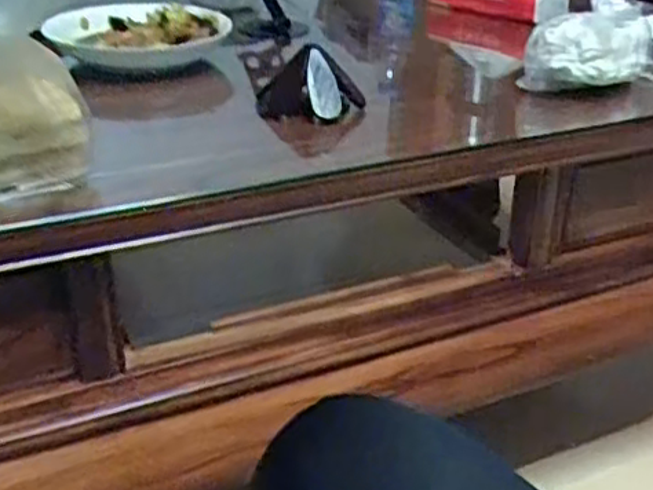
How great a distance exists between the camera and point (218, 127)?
821 mm

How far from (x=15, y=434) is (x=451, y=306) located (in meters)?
0.408

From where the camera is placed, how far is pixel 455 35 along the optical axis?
1216 mm

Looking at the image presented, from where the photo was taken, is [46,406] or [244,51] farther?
[244,51]

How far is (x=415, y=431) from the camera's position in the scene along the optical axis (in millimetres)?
447

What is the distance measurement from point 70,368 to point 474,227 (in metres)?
0.492

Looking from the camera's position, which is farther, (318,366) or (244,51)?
(244,51)

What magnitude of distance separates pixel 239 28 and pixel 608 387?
2.393 ft

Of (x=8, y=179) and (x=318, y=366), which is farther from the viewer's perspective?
(x=318, y=366)

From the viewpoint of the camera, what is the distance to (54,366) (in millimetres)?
668

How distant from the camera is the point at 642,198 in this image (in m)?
0.906

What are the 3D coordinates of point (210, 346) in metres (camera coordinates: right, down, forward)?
(-0.102, 0.089, 0.743)

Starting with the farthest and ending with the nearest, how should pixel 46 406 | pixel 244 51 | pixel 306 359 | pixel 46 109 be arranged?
pixel 244 51 > pixel 306 359 > pixel 46 406 > pixel 46 109

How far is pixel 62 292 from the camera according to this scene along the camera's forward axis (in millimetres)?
641

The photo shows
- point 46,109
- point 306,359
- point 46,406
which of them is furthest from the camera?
point 306,359

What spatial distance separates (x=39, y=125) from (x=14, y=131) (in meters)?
0.017

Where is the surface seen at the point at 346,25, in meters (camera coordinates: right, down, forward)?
(0.054, -0.587, 2.261)

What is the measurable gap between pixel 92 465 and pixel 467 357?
1.224 feet

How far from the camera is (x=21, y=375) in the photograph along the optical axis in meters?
0.660

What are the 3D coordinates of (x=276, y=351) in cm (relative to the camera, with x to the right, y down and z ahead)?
(-4.5, 9.7, 76.3)

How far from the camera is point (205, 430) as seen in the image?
2.432ft

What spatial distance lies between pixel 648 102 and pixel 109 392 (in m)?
0.625

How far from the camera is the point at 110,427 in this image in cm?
70.6
